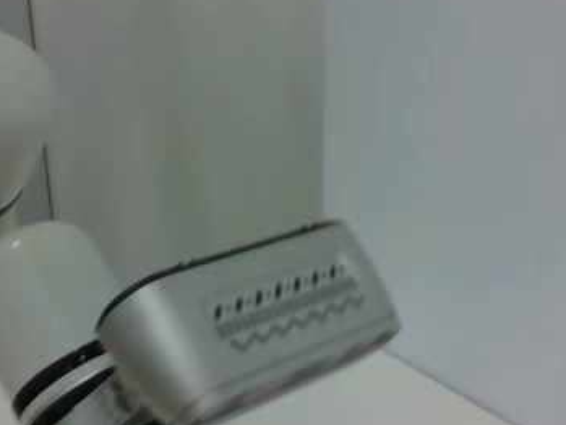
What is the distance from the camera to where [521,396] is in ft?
2.287

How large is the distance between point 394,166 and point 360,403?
0.617 feet

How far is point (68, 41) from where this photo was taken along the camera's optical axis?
1859mm

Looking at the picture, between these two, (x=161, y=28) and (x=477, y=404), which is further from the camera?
(x=161, y=28)

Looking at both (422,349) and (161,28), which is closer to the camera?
(422,349)

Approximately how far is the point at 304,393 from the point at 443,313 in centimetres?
12.2

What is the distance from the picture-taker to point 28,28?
1971mm

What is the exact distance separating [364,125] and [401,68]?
0.068m

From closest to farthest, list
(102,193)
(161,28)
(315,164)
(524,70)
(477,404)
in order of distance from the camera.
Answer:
1. (524,70)
2. (477,404)
3. (315,164)
4. (161,28)
5. (102,193)

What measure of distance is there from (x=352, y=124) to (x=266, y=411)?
255 mm

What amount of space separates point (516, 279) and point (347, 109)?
0.734 feet

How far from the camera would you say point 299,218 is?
126.3 centimetres

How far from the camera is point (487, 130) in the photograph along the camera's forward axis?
2.269 feet

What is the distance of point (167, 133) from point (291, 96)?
0.370 m

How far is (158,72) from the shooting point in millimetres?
1552

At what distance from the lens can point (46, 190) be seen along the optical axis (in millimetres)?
2103

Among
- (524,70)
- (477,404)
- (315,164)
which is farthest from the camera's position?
(315,164)

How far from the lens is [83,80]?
182.3 cm

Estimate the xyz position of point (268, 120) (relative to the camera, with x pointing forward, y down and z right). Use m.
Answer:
(1.292, -0.120, -0.019)

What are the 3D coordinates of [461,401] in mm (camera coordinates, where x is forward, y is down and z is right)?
(744, 142, 133)

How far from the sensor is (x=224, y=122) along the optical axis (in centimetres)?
139.1

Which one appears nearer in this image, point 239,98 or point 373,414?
point 373,414

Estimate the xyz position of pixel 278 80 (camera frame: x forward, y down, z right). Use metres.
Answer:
(1.255, -0.168, -0.006)
